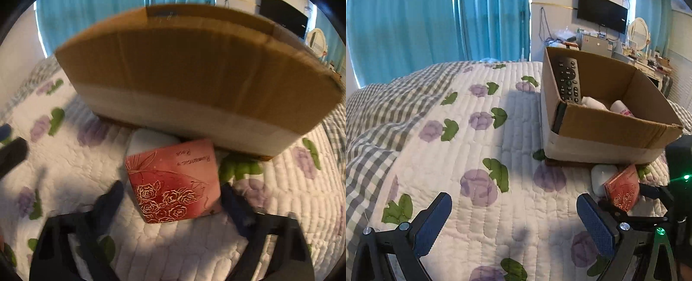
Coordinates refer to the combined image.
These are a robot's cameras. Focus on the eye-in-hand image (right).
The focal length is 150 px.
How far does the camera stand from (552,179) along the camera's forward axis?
20.0 centimetres

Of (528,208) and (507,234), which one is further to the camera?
(528,208)

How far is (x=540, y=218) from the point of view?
163 millimetres

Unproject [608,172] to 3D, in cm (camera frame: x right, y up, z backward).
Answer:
(12.8, -4.3, -18.7)

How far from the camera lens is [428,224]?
65mm

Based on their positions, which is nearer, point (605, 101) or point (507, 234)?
point (507, 234)

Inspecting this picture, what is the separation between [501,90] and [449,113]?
0.406 ft

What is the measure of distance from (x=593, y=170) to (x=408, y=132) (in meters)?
0.272

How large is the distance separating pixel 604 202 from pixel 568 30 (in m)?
1.826

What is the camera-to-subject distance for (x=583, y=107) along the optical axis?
0.128 metres

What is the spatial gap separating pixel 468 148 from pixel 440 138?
45mm

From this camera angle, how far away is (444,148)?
0.604ft

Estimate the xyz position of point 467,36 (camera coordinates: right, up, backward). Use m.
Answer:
(-0.676, 1.425, -1.625)

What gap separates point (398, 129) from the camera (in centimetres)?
17.7

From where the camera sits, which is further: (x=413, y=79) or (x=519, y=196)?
(x=413, y=79)

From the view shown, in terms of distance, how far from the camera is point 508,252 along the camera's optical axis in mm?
130

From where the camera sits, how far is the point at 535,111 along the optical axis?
27.6cm
